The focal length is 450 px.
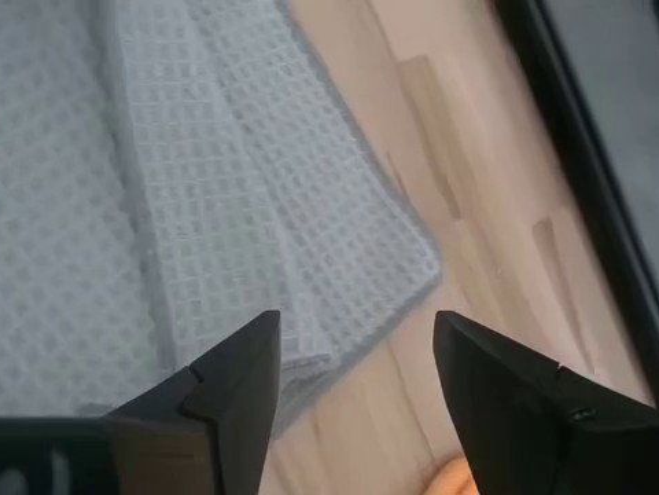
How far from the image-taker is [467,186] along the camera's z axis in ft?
0.821

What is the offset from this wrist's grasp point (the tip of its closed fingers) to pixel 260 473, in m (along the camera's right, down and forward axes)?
(-0.020, 0.024, -0.025)

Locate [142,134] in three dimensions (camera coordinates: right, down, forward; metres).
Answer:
(-0.074, -0.045, 0.173)

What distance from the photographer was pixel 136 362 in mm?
161

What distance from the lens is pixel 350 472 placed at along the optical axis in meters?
0.196

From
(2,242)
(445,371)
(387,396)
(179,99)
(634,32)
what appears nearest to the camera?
(445,371)

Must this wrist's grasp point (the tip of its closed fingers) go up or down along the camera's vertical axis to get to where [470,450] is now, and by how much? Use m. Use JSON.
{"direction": "down", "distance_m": 0.021}

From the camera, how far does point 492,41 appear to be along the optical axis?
27.6 cm

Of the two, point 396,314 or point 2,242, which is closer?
point 2,242

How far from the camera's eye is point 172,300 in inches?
6.70

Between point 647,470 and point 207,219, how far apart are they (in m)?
0.161

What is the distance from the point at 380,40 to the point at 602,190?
169mm

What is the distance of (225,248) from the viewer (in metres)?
0.183

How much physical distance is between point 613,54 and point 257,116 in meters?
2.205

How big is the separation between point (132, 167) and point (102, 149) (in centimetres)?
1.2

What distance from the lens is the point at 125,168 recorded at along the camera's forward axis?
169mm

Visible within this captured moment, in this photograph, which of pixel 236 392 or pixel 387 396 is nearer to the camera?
pixel 236 392

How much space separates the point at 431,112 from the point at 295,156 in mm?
89

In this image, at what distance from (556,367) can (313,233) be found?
137 mm

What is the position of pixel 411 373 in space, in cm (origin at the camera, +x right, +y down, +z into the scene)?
(4.0, 6.1, 21.7)

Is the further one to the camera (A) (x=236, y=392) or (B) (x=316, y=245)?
(B) (x=316, y=245)

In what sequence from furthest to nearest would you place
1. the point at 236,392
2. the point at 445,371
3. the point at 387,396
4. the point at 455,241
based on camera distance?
1. the point at 455,241
2. the point at 387,396
3. the point at 445,371
4. the point at 236,392

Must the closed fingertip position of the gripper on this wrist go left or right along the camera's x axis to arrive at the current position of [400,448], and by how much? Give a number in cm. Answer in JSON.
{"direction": "right", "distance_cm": 2.6}

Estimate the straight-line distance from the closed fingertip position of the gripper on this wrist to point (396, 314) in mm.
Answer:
110

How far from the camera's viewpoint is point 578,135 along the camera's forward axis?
0.281 m

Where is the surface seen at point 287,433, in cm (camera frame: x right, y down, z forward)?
(-1.8, 7.8, 18.5)

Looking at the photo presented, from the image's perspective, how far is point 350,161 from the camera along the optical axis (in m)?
0.217
